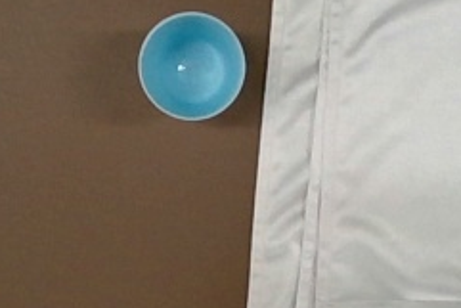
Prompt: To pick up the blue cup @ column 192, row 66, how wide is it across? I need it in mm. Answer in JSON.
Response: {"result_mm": 83}

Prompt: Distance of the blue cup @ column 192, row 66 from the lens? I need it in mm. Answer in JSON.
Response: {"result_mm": 608}

